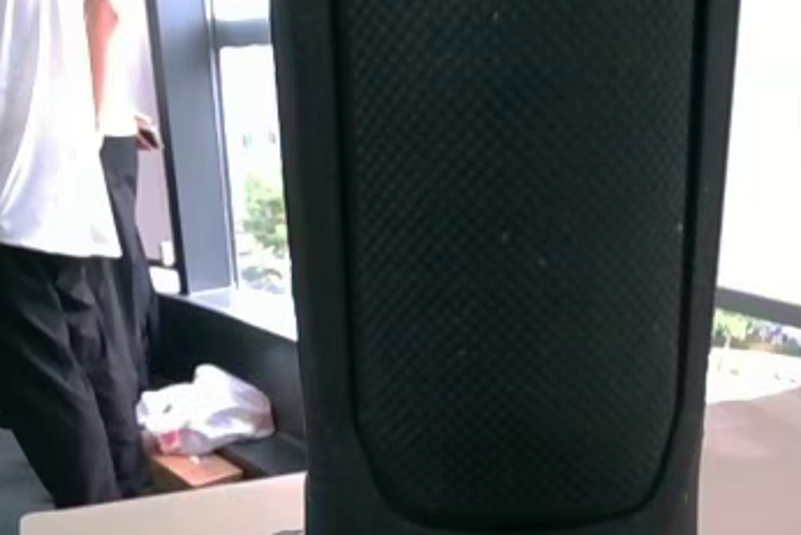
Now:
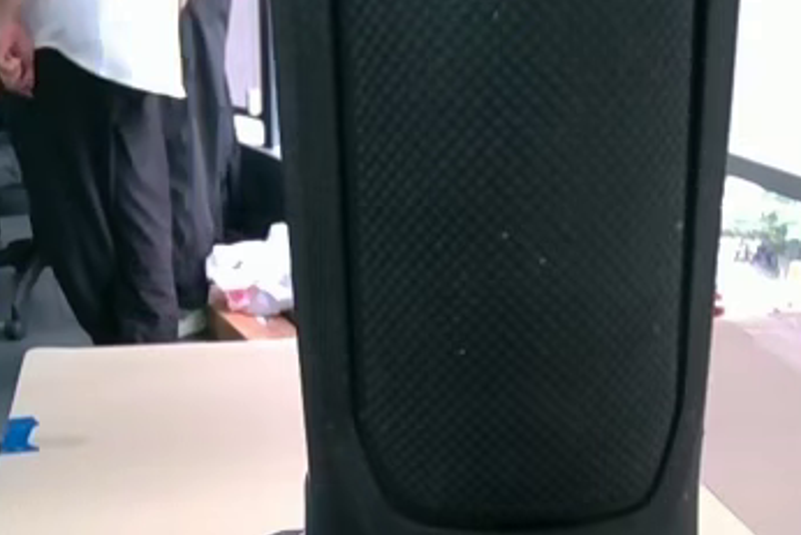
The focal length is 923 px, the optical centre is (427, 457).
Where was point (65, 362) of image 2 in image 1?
[58, 524]
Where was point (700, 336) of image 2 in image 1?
on the gripper
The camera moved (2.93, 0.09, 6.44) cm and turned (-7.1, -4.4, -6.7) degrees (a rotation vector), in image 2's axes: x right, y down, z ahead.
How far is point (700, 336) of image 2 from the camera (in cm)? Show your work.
In image 1: it moves with the camera, so can't triangulate
Estimated depth ~ 6.8 cm
